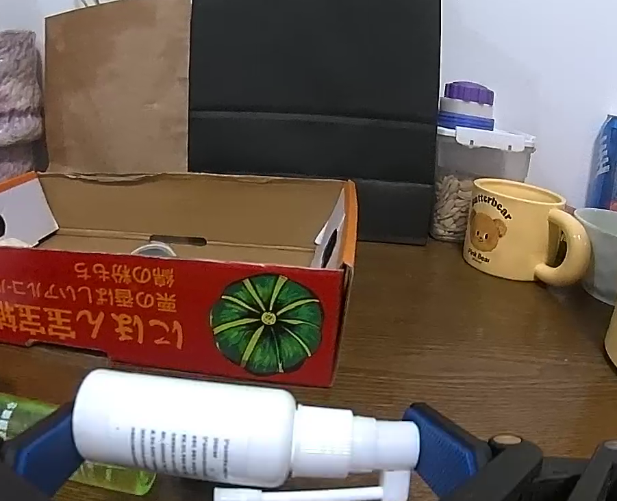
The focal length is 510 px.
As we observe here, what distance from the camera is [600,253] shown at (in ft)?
1.319

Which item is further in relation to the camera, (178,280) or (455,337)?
(455,337)

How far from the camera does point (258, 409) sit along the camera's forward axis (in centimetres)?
12.2

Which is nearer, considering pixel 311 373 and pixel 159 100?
pixel 311 373

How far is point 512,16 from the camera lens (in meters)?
0.566

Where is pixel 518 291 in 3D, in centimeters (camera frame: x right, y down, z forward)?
(19.2, 3.4, 43.5)

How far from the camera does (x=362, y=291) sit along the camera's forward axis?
413 mm

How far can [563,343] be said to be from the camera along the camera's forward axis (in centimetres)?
34.3

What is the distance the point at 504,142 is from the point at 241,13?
302mm

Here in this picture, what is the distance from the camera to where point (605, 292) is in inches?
16.31

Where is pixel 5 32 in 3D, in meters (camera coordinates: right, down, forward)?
(-0.359, -0.278, 0.502)

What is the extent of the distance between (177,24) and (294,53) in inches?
6.23

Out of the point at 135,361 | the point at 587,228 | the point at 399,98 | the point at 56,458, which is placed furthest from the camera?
the point at 399,98

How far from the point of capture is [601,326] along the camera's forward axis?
37.4 centimetres

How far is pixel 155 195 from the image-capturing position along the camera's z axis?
0.490 metres

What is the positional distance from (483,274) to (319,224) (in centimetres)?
16.5

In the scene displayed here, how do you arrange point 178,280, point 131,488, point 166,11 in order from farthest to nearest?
point 166,11 → point 178,280 → point 131,488

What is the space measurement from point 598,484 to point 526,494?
15 millimetres

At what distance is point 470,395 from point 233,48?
0.403m

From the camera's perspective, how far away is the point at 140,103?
0.557 meters

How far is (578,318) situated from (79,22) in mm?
641

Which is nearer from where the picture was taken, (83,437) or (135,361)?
(83,437)

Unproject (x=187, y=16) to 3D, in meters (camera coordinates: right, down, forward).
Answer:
(-0.135, -0.278, 0.542)
